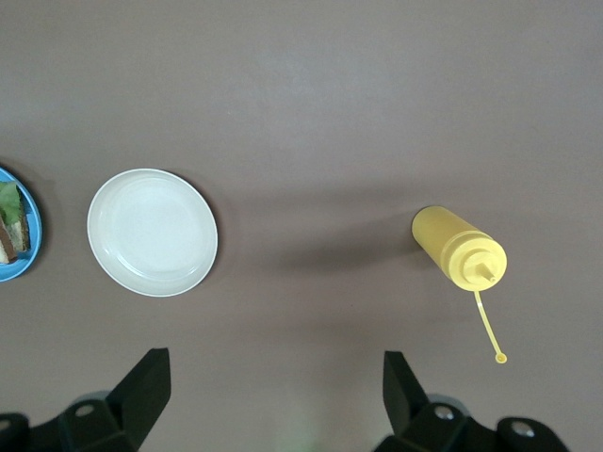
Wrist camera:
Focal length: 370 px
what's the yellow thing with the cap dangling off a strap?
It's a squeeze bottle, the kind used for condiments.
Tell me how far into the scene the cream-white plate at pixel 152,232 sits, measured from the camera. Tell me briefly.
0.561 meters or so.
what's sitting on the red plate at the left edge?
The plate at the left edge is blue, not red, and it's holding a sandwich with something leafy and green.
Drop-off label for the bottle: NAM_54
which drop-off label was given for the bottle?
The bottle's drop-off label is NAM_54.
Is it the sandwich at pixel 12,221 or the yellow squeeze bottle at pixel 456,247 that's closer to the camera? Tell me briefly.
Going with the yellow squeeze bottle.
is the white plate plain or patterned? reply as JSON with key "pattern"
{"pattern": "plain"}
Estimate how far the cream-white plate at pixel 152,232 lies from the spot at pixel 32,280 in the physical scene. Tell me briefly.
About 0.232 meters.
